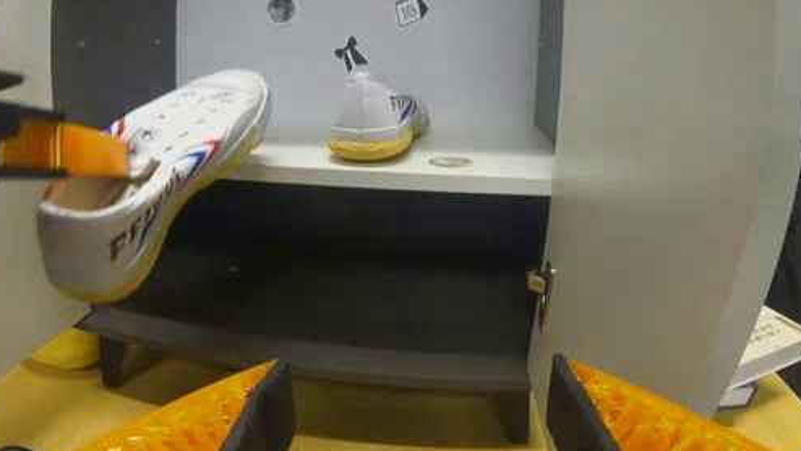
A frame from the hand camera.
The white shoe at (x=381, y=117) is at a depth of 41.2 cm.
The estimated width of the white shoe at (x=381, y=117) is 6.7 cm.
